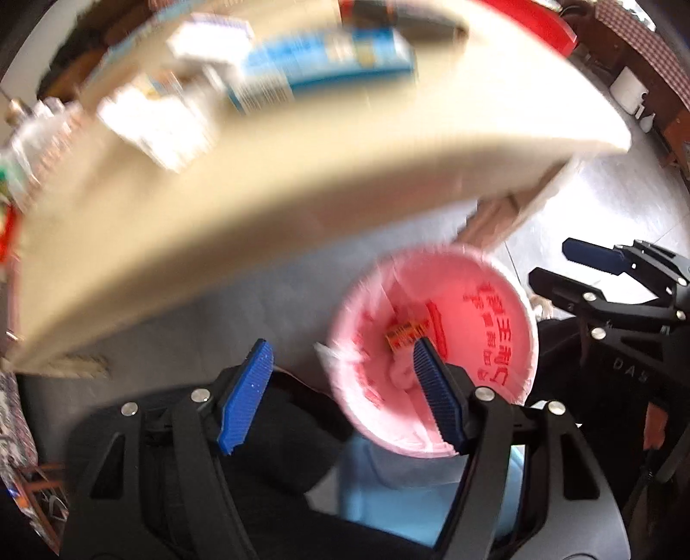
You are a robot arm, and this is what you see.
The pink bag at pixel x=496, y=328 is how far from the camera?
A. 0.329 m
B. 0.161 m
A. 0.329 m
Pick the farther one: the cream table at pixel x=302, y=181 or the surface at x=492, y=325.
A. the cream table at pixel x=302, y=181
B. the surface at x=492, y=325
B. the surface at x=492, y=325
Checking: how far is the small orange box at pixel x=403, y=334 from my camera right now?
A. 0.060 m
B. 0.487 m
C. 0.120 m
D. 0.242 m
B. 0.487 m
